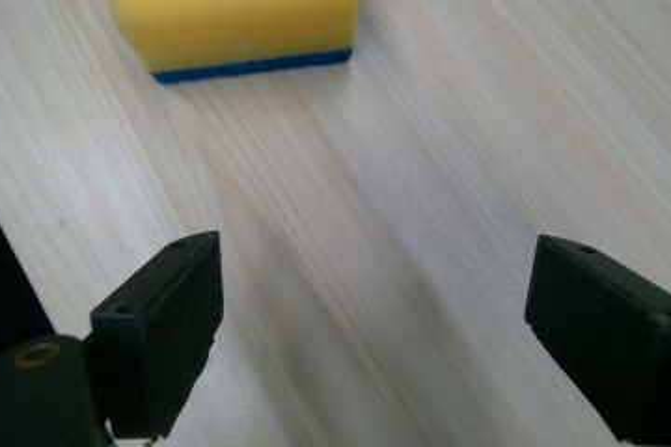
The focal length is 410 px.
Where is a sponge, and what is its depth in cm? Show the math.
Location: (196, 40)
Edge pixels: (129, 41), (353, 41)
Span in pixels = 353 - 129 = 224 px
Actual span ~ 6.9 cm
Distance = focal length * actual span / span in pixels = 410 * 6.9 / 224 = 12.6 cm
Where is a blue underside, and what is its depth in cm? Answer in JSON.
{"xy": [328, 58], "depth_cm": 14.3}
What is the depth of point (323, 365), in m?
0.129
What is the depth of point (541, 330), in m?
0.088
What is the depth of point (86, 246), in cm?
13.1
